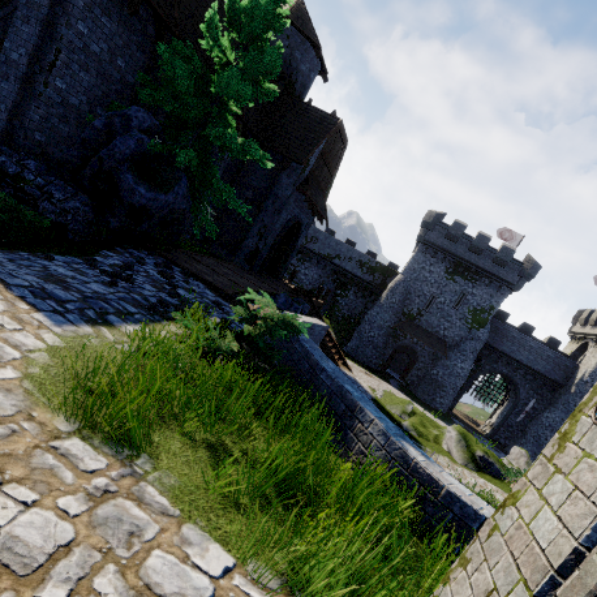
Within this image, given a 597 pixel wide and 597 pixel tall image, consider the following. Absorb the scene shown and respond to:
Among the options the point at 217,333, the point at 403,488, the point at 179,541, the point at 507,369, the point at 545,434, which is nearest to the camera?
the point at 179,541

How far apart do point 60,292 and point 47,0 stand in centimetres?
973

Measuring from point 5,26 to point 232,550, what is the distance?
1469 cm

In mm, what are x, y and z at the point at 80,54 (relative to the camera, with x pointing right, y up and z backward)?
(-5913, 6501, -11546)

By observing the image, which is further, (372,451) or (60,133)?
(60,133)

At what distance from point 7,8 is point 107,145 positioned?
4726 mm

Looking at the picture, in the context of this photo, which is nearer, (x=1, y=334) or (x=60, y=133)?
(x=1, y=334)

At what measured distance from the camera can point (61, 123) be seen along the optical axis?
11.9m

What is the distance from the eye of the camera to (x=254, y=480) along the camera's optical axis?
3594 millimetres

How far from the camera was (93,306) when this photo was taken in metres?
5.43

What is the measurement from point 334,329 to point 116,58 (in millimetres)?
39880

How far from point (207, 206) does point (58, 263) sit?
22.2 ft

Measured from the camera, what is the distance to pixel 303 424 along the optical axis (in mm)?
4627

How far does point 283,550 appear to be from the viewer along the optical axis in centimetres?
276

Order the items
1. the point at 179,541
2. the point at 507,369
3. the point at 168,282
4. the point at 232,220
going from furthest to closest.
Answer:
the point at 507,369 > the point at 232,220 > the point at 168,282 > the point at 179,541

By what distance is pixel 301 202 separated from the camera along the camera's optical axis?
951 inches

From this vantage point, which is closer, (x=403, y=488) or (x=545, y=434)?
(x=403, y=488)

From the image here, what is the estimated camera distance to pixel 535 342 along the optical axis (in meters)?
45.1

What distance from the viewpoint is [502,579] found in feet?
7.78

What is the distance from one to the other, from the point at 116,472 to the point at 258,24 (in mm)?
13042

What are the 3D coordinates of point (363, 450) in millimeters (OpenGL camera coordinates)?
(807, -1945, -5201)

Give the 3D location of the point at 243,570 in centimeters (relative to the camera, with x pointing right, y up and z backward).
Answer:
(-36, -177, -251)

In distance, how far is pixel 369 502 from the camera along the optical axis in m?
3.73
